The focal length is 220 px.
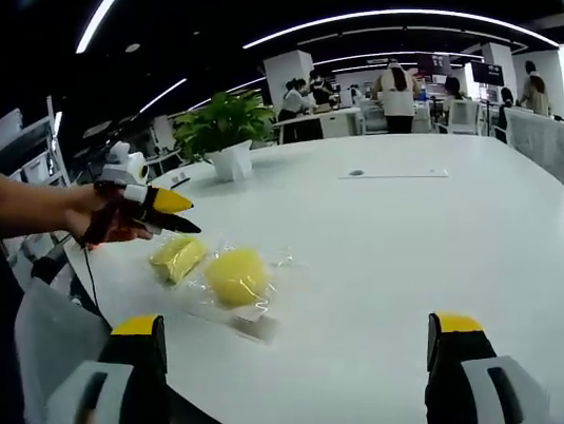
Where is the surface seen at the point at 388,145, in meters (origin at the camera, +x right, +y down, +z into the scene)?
(0.419, -0.272, 0.785)

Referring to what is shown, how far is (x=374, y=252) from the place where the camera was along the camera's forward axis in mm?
295

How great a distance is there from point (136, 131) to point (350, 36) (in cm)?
613.5

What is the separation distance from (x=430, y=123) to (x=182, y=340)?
3437 millimetres

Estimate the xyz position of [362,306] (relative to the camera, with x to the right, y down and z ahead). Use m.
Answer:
(0.089, 0.106, 0.222)

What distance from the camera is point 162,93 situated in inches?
181.01

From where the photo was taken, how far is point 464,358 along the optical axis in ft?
0.148

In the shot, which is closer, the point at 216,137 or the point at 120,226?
the point at 120,226

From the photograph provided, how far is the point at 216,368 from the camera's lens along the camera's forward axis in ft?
0.625

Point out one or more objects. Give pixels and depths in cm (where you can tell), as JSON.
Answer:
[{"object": "cable port", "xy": [355, 172]}, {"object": "potted plant", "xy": [224, 133], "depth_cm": 71.5}, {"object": "big white table", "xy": [411, 235], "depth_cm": 30.0}, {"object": "flatter block", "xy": [176, 256], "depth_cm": 35.3}, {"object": "round block", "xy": [236, 275], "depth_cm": 26.5}]

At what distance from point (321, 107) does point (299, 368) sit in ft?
13.484

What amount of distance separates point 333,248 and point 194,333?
23.6 cm

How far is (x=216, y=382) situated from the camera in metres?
0.174

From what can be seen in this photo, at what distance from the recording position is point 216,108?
2.203 ft

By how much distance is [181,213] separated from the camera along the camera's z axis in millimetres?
652

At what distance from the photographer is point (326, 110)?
3665mm

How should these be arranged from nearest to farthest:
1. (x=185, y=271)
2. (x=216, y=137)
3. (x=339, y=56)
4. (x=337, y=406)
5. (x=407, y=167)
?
1. (x=337, y=406)
2. (x=185, y=271)
3. (x=407, y=167)
4. (x=216, y=137)
5. (x=339, y=56)

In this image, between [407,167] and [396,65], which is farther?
[396,65]
